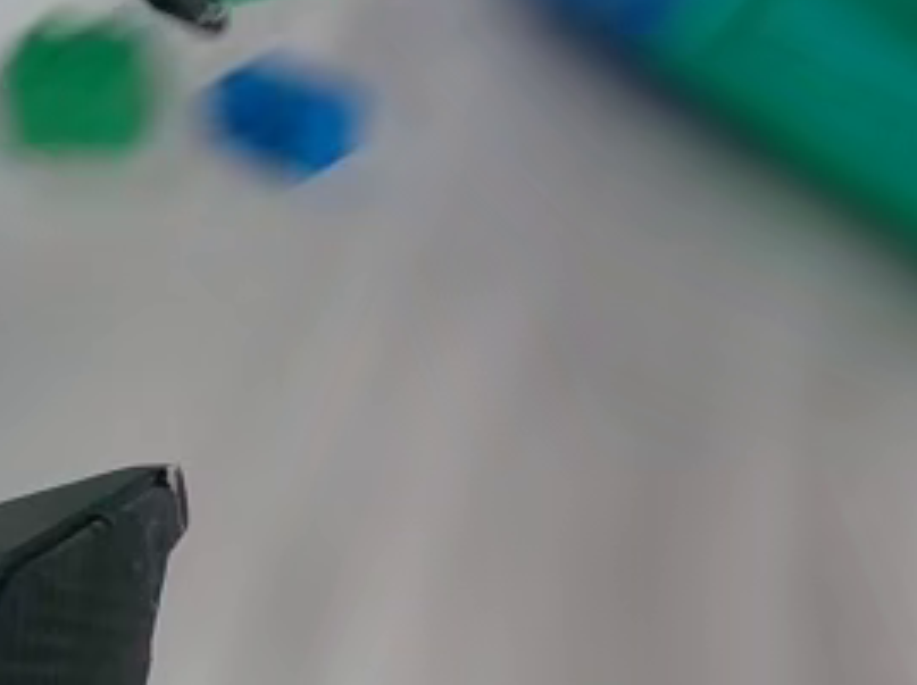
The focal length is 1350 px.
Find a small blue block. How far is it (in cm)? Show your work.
Location: (281, 110)
Endpoints: (216, 84), (353, 145)
Apparent size = sqrt((353 - 216)^2 + (145 - 84)^2) = 150 px
Actual size ≈ 3.5 cm
Depth = focal length * actual size / apparent size = 1350 * 3.5 / 150 = 31.5 cm
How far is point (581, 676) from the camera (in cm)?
20.1
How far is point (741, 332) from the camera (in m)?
0.264
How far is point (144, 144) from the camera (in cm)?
31.6
